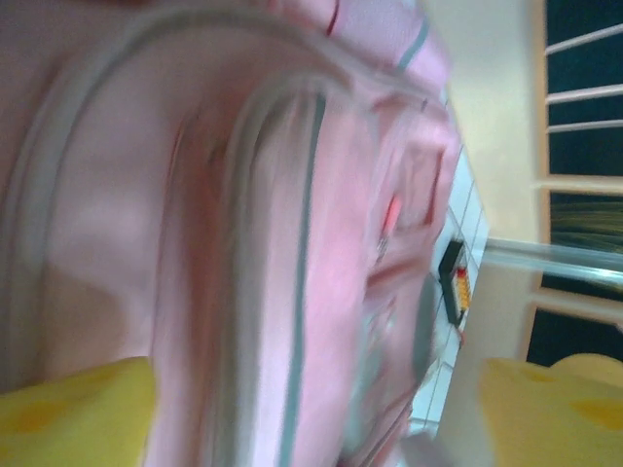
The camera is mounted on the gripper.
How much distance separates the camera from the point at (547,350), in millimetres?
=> approximately 726 millimetres
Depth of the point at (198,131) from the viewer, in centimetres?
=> approximately 14.3 centimetres
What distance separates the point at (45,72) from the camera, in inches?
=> approximately 4.1 inches
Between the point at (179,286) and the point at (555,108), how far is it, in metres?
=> approximately 0.502 metres
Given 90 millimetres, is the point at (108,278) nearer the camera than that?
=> no
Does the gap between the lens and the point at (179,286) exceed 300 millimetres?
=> no
